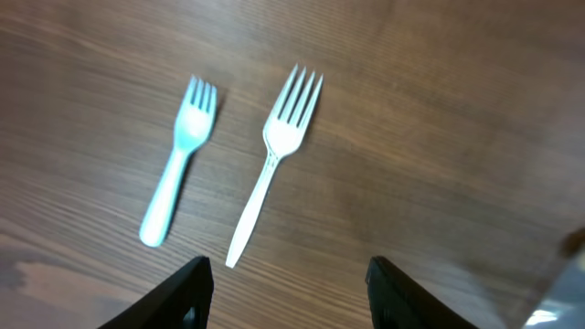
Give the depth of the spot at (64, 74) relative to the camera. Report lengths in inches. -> about 8.8 in
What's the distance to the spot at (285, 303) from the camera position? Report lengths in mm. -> about 274 mm
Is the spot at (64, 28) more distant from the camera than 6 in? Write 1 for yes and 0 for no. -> 1
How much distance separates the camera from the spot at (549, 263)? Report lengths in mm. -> about 226 mm
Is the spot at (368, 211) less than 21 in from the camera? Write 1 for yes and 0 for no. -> 1
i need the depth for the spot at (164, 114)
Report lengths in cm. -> about 22.4 cm
